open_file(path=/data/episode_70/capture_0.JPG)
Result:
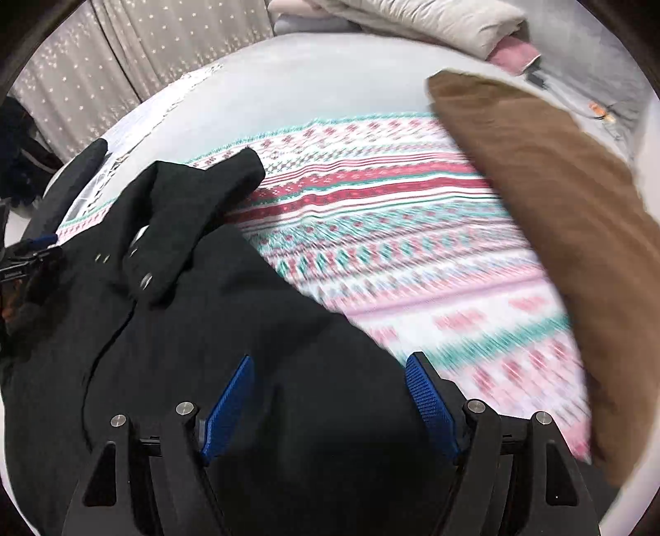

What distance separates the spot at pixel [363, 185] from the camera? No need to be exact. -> 200 mm
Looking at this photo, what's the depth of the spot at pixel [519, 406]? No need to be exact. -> 115 mm
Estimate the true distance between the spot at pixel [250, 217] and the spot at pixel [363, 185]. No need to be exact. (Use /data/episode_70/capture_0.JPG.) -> 99 mm
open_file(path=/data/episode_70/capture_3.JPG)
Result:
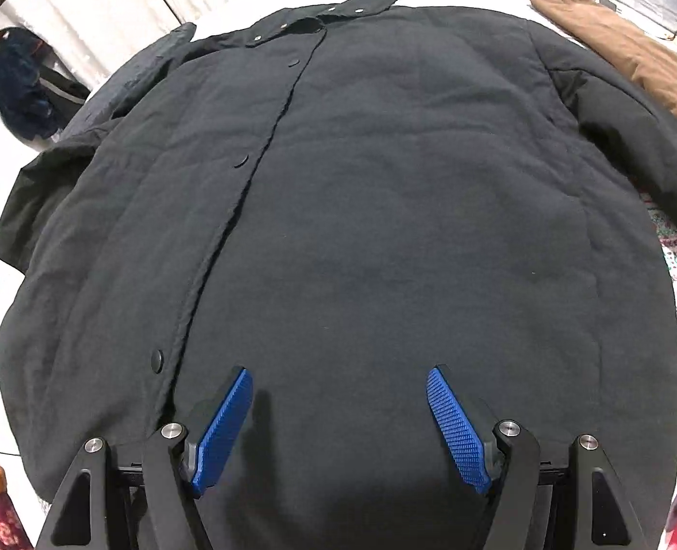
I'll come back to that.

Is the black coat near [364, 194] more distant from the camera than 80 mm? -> yes
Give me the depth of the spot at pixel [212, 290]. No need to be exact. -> 148 mm
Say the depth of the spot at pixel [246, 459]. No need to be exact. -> 109 mm
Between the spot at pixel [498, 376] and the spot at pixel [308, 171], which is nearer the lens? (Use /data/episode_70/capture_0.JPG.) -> the spot at pixel [498, 376]
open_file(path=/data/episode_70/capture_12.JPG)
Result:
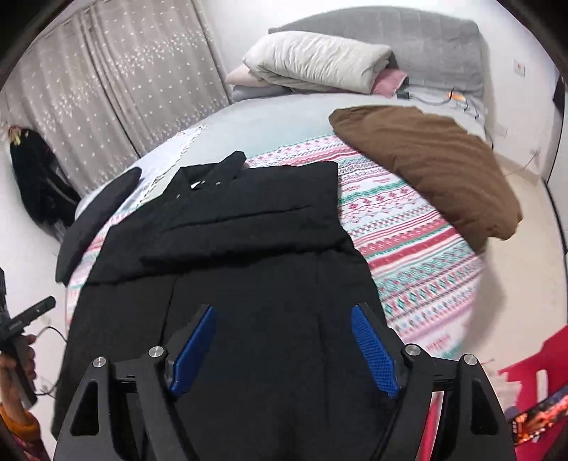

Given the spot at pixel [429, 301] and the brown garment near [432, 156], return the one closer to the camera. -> the spot at pixel [429, 301]
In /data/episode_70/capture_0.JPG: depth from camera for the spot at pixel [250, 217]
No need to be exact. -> 203 mm
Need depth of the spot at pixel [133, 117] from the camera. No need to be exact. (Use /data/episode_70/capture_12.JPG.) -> 1466 mm
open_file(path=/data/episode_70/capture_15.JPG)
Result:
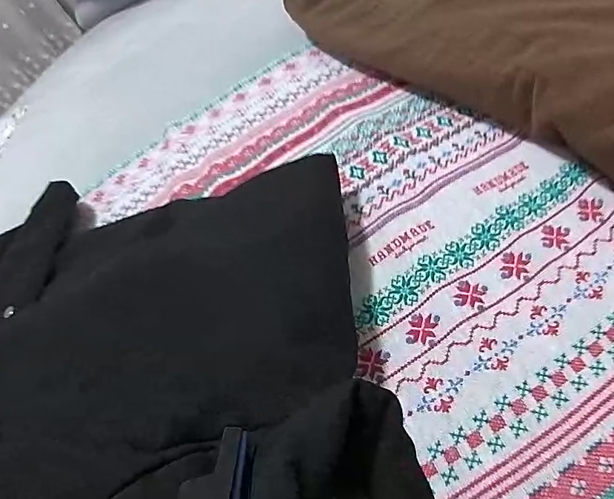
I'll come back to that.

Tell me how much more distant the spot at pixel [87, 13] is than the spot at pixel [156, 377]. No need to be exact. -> 1110 mm
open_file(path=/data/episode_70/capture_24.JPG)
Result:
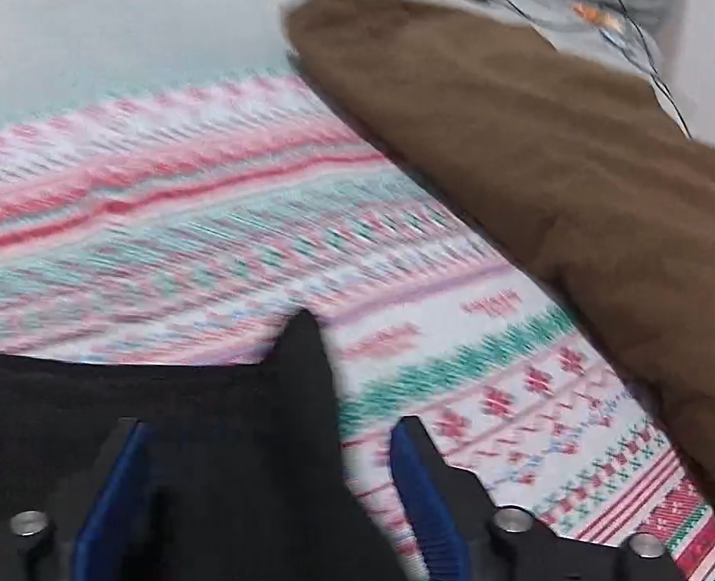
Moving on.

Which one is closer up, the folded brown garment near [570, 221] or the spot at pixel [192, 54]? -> the folded brown garment near [570, 221]
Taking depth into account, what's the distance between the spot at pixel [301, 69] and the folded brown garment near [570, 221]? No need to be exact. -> 284 mm
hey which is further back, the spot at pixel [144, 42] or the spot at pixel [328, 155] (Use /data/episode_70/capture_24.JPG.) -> the spot at pixel [144, 42]
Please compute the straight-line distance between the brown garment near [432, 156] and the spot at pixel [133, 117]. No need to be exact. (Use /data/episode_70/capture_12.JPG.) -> 2358 mm
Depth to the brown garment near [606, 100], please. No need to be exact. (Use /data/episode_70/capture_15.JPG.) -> 200 mm
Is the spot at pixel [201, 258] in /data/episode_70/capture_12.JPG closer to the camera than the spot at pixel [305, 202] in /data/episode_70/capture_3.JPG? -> no
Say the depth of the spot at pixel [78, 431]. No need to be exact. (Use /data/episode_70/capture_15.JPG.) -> 191 mm
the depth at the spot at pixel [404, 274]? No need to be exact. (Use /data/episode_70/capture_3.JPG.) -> 128 mm
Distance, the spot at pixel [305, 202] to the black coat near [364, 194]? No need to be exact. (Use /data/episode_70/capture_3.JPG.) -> 31 mm
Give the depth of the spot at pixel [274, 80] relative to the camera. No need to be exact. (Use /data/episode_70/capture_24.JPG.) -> 394 mm
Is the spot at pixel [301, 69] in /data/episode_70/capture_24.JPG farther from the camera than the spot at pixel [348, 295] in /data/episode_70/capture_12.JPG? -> yes
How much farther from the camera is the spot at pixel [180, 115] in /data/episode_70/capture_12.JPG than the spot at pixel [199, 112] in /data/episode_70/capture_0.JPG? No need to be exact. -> 1443 mm
